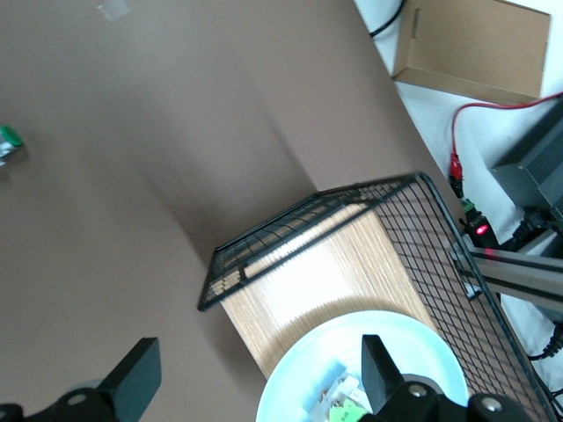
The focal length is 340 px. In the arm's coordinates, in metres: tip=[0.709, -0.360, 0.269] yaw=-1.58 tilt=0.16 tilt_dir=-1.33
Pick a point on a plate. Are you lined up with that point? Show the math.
Plate: pixel (329, 351)
Where the gripper would land: (249, 284)
Error right in the picture ≈ 0.066 m
Error up in the picture ≈ -0.059 m
Picture right, in the arm's axes = (cos(yaw), sin(yaw)) = (cos(-1.58), sin(-1.58)) = (-0.009, -1.000)
Picture up, in the arm's axes = (-sin(yaw), cos(yaw)) = (1.000, -0.009)
Move = error right * picture right + error up * picture up = 0.066 * (-0.009, -1.000) + (-0.059) * (1.000, -0.009) = (-0.060, -0.065) m
Goal = tip + move = (0.709, -0.360) + (-0.060, -0.065) = (0.649, -0.425) m
Length of the move = sqrt((-0.060)^2 + (-0.065)^2) = 0.088 m
Lined up (within 0.02 m)? 0.088 >= 0.02, so no
